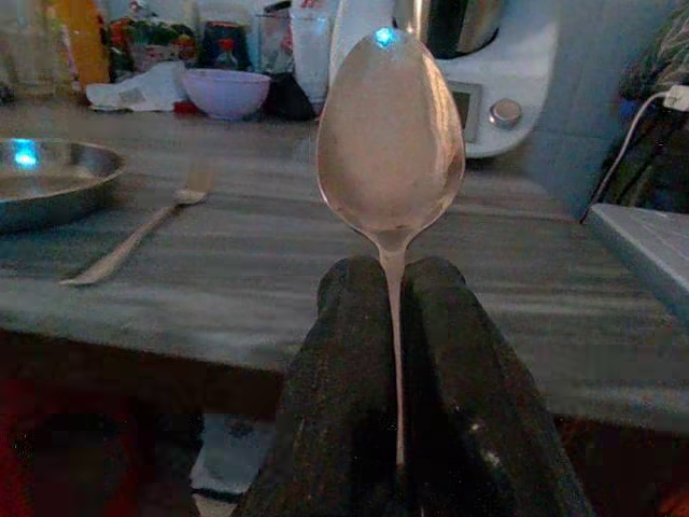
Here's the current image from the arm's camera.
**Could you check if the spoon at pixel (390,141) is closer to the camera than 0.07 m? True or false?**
false

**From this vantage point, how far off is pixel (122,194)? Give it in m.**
approx. 0.338 m

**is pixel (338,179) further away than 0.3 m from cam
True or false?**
false

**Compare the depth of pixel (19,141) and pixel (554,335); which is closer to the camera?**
pixel (554,335)

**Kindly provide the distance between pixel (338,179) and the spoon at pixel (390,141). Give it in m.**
approx. 0.018 m

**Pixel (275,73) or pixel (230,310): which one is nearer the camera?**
pixel (230,310)

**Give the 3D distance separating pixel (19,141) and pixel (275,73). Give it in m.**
approx. 0.478 m

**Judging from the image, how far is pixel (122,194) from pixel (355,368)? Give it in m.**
approx. 0.332 m

